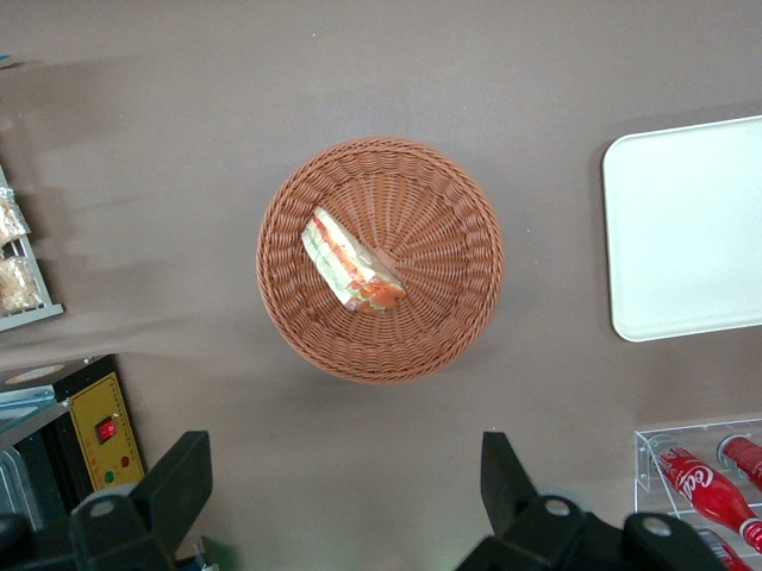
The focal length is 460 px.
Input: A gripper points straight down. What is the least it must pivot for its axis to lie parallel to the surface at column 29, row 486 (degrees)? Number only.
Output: 47
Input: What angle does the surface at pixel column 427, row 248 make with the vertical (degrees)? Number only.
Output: 89
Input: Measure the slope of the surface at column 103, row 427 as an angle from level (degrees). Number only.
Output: 89
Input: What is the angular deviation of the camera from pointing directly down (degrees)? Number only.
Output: 9
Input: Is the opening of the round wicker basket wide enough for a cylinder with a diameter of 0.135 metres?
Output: Yep.
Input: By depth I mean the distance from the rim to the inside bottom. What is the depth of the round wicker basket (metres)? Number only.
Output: 0.042
